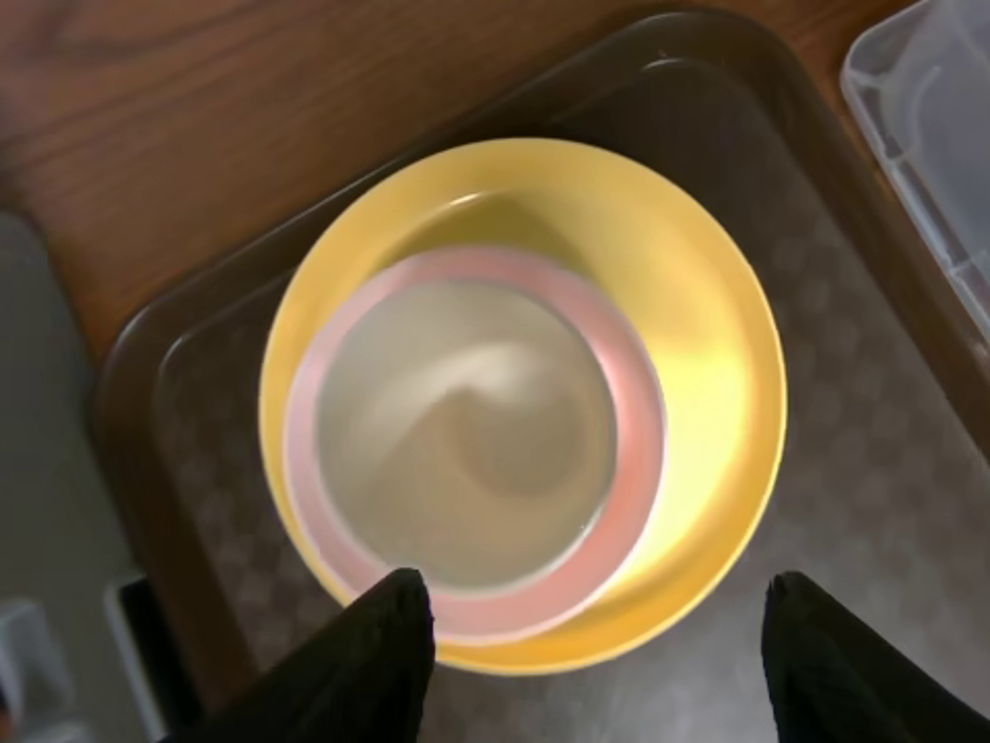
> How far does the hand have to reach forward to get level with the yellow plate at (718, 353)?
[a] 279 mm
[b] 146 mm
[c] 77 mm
[b]
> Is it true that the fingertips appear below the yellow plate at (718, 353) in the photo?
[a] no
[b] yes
[b]
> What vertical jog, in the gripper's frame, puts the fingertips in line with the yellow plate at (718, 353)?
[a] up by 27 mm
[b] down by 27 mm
[b]
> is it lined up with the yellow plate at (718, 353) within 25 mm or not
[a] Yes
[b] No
[b]
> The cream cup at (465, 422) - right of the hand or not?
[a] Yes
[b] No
[b]
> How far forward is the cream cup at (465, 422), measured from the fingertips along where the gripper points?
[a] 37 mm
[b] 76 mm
[b]
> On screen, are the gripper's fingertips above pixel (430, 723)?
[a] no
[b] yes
[b]
